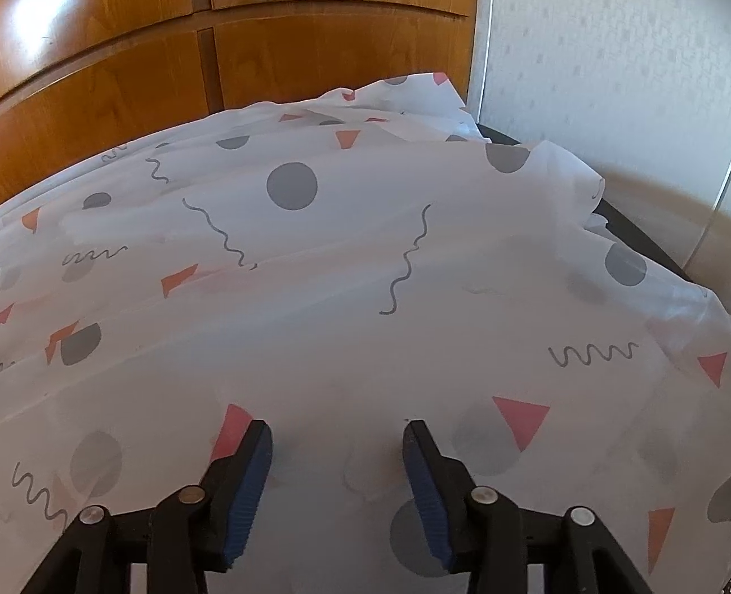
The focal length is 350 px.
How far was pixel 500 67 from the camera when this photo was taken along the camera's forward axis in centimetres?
41.8

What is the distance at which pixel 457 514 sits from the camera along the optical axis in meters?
0.068

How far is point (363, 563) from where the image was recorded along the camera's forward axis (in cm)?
8.8

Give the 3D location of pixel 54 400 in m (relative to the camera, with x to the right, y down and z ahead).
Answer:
(-0.158, 0.048, 0.117)

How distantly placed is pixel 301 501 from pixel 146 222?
218 mm

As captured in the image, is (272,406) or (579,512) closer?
(579,512)

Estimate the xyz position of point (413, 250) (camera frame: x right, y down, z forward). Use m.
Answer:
(0.028, -0.027, 0.199)

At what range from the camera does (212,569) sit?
0.172 feet

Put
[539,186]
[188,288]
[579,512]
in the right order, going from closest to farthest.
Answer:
[579,512], [188,288], [539,186]

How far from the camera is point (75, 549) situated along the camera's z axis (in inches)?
1.53

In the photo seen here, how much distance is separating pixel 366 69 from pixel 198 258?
367 mm

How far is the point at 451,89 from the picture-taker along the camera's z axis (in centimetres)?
33.2

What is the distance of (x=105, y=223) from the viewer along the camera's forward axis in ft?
0.716

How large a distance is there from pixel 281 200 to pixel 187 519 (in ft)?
0.600

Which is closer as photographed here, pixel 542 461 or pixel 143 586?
pixel 143 586

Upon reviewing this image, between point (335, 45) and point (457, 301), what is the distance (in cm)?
38.4

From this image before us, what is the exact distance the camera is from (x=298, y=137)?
0.934ft
